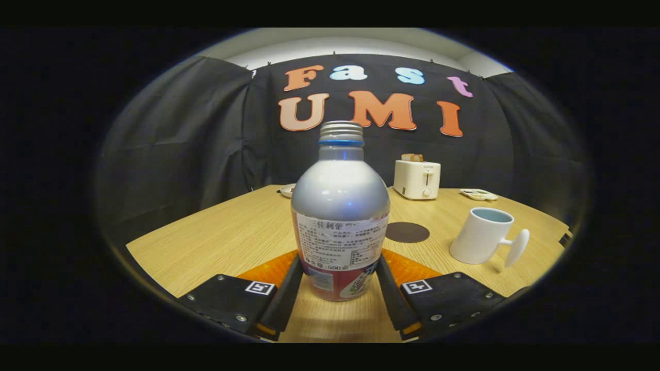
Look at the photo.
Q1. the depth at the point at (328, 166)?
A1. Approximately 10.1 cm.

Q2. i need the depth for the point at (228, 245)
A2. The camera is 25.2 cm from the point at (228, 245).

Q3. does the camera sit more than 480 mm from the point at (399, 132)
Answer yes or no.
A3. yes

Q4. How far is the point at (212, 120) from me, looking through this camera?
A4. I'd say 75.7 cm.

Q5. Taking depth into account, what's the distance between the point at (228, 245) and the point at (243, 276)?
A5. Around 21.2 cm.

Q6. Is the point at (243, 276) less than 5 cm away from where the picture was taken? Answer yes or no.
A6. no

